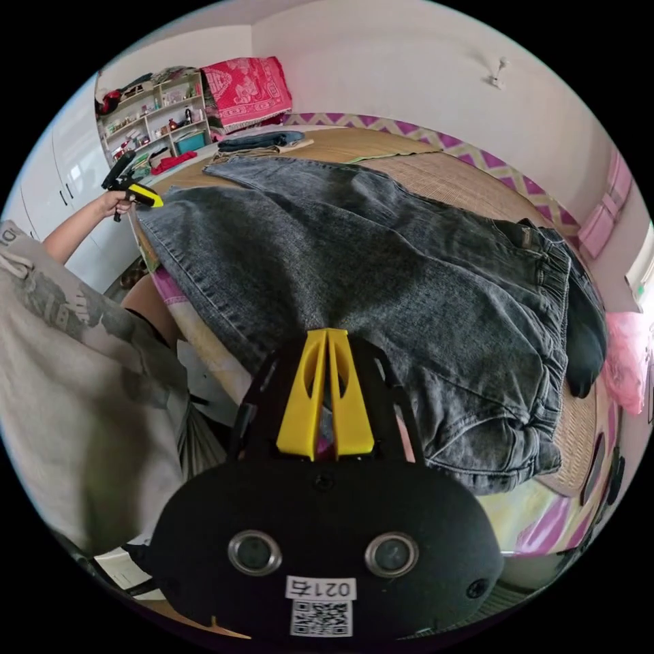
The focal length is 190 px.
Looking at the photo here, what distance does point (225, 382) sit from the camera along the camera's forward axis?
181 mm

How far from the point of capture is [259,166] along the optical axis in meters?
0.415

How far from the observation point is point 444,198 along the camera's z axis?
0.409 metres

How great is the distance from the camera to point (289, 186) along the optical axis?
0.348 m

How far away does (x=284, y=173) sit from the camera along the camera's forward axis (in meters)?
0.384

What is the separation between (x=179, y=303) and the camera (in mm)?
221

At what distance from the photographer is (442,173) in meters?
0.571

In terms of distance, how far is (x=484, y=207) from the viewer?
0.439 m

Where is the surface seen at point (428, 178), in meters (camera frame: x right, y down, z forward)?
(0.340, -0.526, 0.488)

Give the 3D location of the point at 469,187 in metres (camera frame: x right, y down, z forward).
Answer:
(0.574, -0.592, 0.532)

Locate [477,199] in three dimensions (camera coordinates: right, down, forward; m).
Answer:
(0.538, -0.480, 0.472)

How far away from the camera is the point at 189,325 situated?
0.209m
